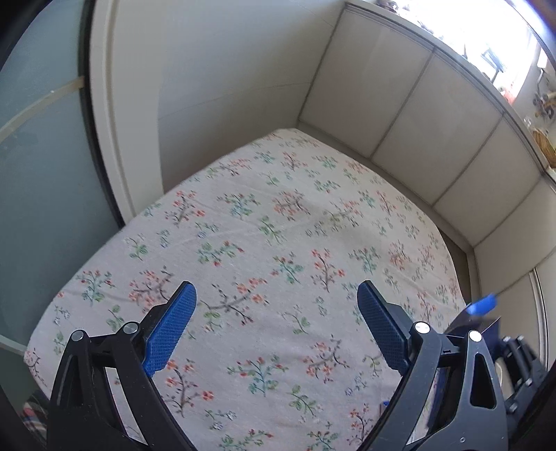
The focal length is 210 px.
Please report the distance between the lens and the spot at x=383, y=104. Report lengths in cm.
71.2 centimetres

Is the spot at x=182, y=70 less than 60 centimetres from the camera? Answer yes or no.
Yes

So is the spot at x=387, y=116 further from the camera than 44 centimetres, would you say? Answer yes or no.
Yes

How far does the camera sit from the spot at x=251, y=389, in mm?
161 millimetres

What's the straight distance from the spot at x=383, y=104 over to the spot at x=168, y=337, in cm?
98.2 centimetres

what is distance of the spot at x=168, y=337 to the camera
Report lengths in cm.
7.3 centimetres

